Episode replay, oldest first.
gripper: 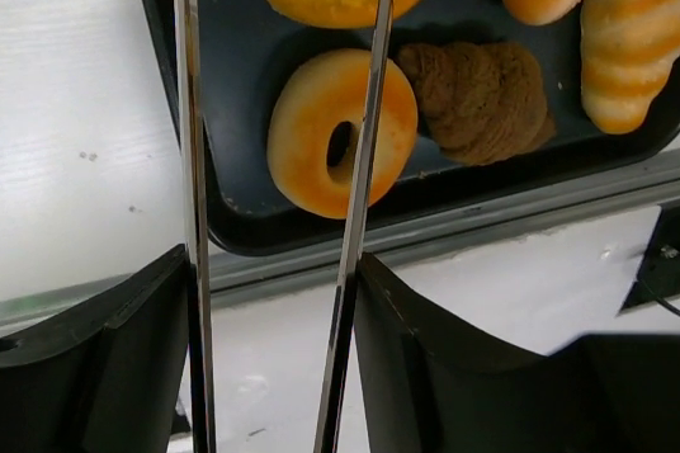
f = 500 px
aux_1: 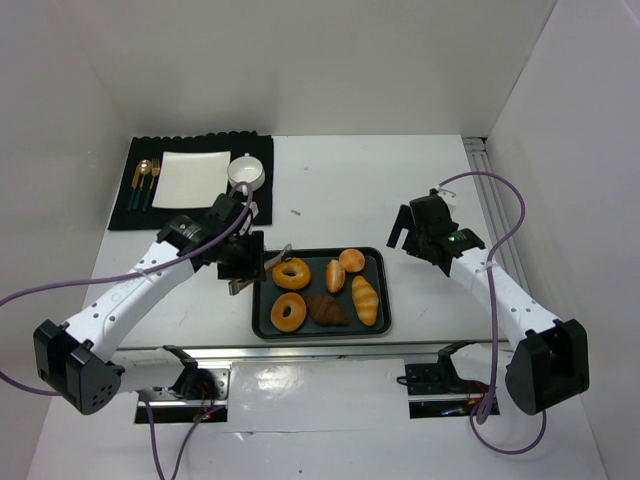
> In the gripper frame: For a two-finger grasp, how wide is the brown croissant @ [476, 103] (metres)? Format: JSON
{"result_m": 0.068}
